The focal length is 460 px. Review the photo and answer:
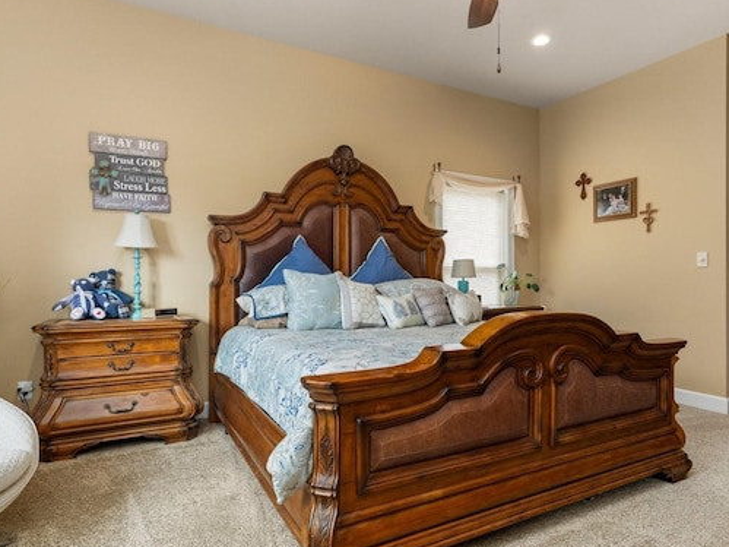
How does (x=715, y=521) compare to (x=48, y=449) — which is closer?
(x=715, y=521)

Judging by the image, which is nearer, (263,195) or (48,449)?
(48,449)

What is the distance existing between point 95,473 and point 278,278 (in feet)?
5.46

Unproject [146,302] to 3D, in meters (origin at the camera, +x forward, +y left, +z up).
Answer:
(3.33, 1.56, -0.21)

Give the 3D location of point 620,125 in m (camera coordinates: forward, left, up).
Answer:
(4.31, -2.45, 1.41)

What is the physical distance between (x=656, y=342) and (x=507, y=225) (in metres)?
2.84

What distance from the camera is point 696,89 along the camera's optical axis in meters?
3.71

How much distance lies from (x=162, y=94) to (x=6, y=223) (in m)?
1.34

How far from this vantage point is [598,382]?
2.08 m

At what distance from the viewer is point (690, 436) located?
292 cm

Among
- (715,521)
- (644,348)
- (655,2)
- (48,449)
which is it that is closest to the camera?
(715,521)

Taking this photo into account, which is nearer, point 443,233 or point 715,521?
point 715,521

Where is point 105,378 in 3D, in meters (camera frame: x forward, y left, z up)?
(2.83, 1.58, -0.64)

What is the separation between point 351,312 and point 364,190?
136 centimetres

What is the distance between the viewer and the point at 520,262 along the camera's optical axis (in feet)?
16.6

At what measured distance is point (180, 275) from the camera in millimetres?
3439

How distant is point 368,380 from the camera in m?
1.46

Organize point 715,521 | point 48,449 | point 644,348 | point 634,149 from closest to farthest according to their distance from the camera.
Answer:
point 715,521, point 644,348, point 48,449, point 634,149

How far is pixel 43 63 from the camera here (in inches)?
121

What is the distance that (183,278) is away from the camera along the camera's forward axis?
3.45 metres

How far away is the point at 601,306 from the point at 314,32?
364cm

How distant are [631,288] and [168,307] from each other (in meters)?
4.02

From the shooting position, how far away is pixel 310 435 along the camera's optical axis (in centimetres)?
150
